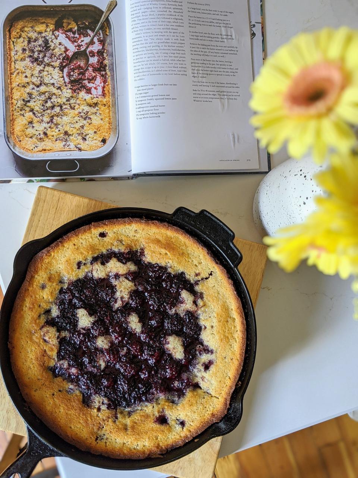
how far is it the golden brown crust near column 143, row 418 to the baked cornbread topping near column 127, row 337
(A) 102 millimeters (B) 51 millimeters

A

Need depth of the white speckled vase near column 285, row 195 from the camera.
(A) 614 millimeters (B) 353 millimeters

A

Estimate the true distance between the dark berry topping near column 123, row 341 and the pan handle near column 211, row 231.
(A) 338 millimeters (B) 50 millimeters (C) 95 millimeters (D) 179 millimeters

D

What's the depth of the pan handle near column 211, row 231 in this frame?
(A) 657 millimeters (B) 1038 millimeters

A

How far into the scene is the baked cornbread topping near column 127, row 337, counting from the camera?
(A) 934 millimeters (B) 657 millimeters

B

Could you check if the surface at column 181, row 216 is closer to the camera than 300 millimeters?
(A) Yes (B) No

B

